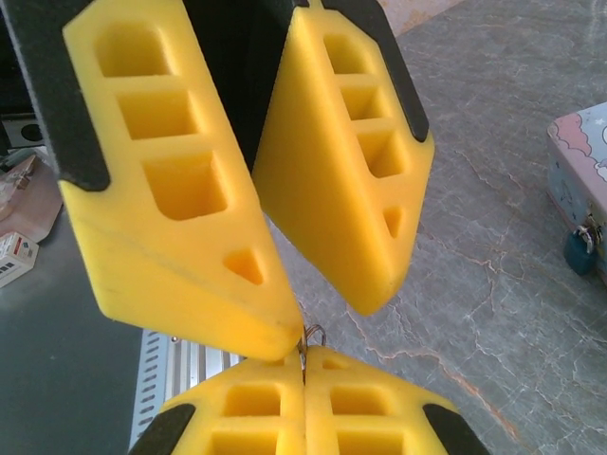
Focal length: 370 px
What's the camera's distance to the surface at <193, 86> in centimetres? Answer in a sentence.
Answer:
That's 6.1cm.
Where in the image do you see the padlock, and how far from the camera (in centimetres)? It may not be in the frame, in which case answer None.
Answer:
<577, 254>, 27.6cm
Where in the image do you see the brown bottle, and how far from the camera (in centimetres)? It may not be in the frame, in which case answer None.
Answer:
None
